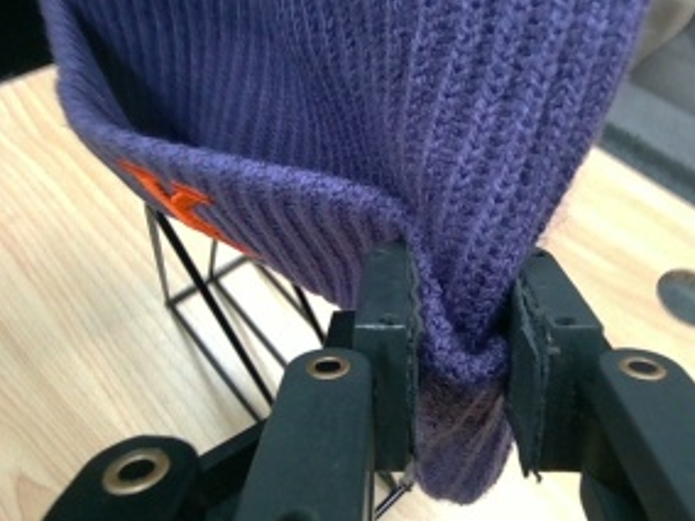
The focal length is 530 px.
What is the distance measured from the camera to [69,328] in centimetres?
36.2

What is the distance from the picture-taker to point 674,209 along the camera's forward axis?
15.88 inches

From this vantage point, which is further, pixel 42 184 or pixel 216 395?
pixel 42 184

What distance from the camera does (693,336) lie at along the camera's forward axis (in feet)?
1.104

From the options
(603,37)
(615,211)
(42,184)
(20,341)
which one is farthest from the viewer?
(42,184)

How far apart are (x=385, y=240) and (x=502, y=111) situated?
0.107ft

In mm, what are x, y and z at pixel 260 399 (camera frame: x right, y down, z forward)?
(-50, 83, 327)

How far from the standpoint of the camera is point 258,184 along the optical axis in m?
0.101

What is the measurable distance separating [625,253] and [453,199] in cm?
35.8

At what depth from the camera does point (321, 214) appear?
0.330ft

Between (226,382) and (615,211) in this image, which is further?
(615,211)

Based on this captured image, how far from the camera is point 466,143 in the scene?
0.074 meters

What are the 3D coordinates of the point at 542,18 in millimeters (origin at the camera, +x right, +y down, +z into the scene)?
(24, -30, 64)

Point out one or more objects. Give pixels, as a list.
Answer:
- wire stand [216, 306]
- fabric [382, 91]

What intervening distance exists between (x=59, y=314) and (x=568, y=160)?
37.2cm

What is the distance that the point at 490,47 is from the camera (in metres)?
0.068

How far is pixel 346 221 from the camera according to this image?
9.9 centimetres
